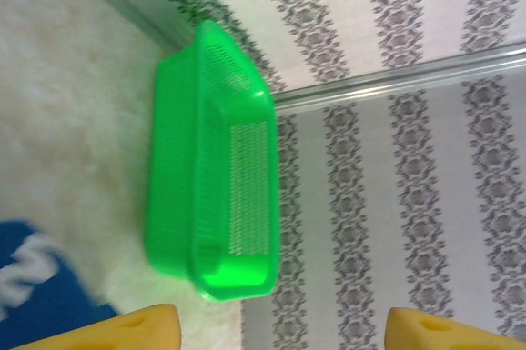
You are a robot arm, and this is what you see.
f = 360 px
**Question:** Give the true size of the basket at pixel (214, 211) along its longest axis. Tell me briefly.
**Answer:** The true length of the basket at pixel (214, 211), not its pixel size, is 0.358 m.

